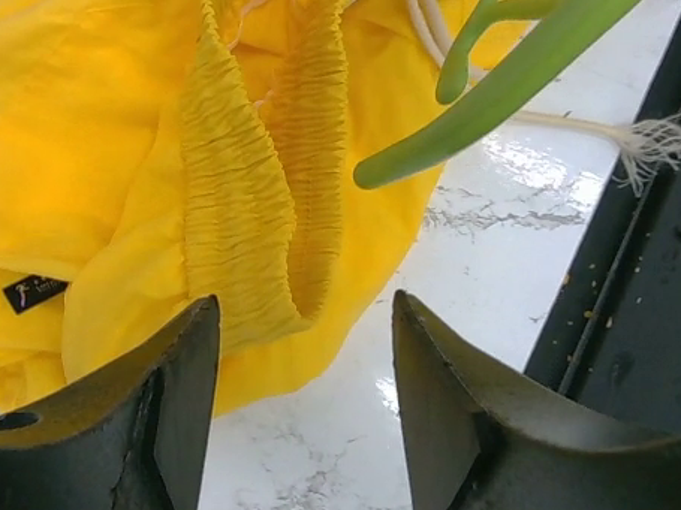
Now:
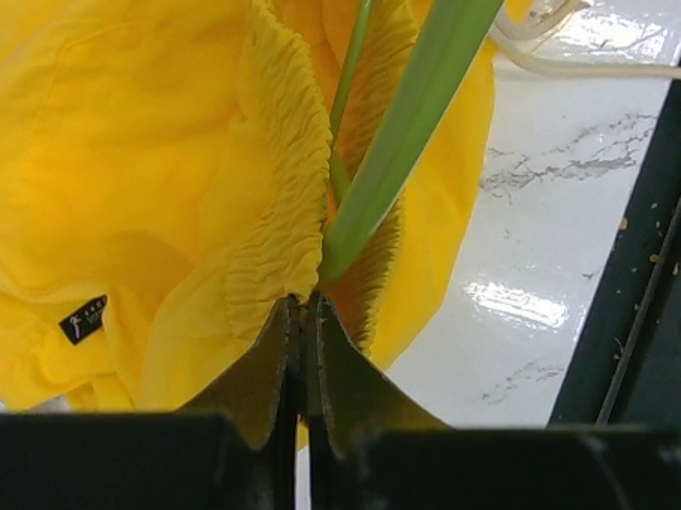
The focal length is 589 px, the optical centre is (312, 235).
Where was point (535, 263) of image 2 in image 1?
[488, 302]
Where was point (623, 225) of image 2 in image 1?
[566, 280]
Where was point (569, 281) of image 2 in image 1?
[517, 323]
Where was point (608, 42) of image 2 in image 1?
[570, 114]
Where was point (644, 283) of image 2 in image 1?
[577, 337]
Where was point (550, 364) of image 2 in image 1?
hidden
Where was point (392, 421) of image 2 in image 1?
on the gripper
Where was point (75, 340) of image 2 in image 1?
[19, 309]
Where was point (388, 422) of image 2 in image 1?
on the gripper
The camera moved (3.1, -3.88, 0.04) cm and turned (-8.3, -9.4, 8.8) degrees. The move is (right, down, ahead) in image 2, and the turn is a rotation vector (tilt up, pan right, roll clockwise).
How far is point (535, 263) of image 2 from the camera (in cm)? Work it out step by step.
Match in image 1: (488, 302)
Lens distortion: small
Without the rotation = (488, 302) rotated by (8.3, 9.4, -8.8) degrees = (601, 181)
Parallax in y = 181 - 263 = -82 px
Pixels from centre = 181 - 235 = -54 px
Depth = (focal length * move down - pixels from centre * move ahead) / parallax = (589 * (-3.88) - (-54) * 0.04) / (-82) = (-2285.32 - (-2.16)) / (-82) = -2283.16 / (-82) = 27.8 cm
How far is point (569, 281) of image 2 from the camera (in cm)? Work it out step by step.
Match in image 1: (517, 323)
Lens distortion: small
Without the rotation = (517, 323) rotated by (8.3, 9.4, -8.8) degrees = (636, 198)
Parallax in y = 198 - 281 = -83 px
Pixels from centre = 198 - 235 = -37 px
Depth = (focal length * move down - pixels from centre * move ahead) / parallax = (589 * (-3.88) - (-37) * 0.04) / (-83) = (-2285.32 - (-1.48)) / (-83) = -2283.84 / (-83) = 27.5 cm
